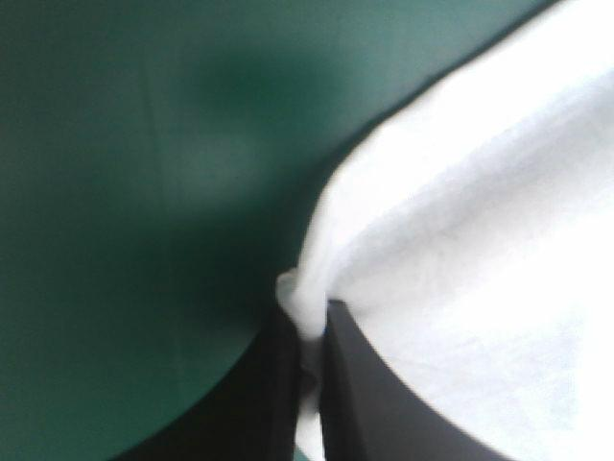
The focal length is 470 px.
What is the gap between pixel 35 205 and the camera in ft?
0.307

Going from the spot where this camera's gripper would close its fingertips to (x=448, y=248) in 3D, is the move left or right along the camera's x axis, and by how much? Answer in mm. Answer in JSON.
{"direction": "right", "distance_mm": 30}

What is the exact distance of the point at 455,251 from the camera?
0.104 meters

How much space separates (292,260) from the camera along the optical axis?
101mm

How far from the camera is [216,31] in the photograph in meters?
0.084

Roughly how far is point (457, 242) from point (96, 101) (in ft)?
0.255

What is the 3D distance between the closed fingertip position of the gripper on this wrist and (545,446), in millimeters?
71

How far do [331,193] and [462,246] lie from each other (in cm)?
3.3

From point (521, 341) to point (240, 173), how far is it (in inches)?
3.09

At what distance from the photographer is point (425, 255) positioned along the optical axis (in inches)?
4.09

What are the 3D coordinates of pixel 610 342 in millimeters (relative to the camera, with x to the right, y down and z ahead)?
(74, 33, 117)

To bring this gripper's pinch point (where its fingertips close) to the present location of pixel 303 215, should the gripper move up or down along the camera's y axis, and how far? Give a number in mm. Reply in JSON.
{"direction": "up", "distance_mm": 31}

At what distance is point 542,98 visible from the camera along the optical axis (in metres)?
0.094

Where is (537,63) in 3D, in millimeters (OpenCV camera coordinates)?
(44, -27, 91)

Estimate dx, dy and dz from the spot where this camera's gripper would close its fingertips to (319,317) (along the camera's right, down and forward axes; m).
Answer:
(0.002, -0.009, -0.020)

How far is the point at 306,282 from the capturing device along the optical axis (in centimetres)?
9.9

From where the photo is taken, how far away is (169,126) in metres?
0.089

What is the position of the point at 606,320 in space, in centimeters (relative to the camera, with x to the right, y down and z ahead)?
(7.2, 2.7, 11.4)

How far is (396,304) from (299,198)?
34 mm

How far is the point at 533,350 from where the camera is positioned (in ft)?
0.381

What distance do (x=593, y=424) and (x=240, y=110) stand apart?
0.123 m

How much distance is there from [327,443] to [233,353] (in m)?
0.028
